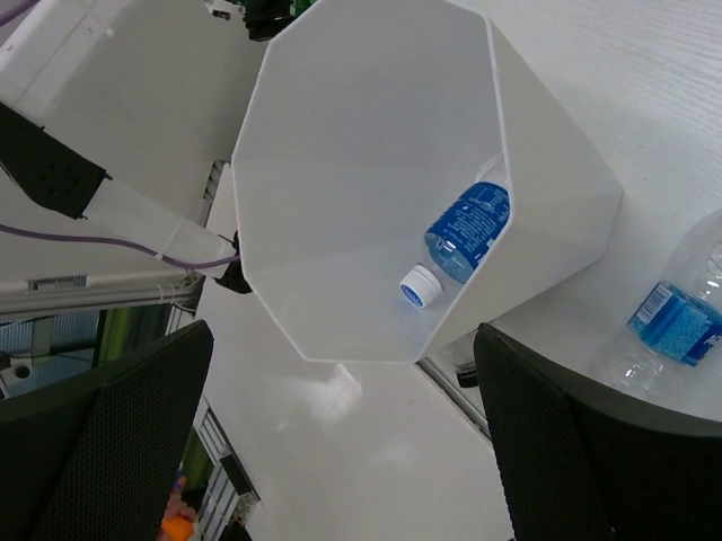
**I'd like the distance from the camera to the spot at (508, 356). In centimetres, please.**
Estimated at 11.4 cm.

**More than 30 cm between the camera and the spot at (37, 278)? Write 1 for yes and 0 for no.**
1

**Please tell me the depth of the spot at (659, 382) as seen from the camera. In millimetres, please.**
387 mm or so.

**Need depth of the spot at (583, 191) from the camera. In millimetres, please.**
I'd estimate 282 mm.

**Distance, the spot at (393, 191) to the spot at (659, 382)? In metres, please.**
About 0.293 m.

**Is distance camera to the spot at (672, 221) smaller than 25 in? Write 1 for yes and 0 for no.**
1

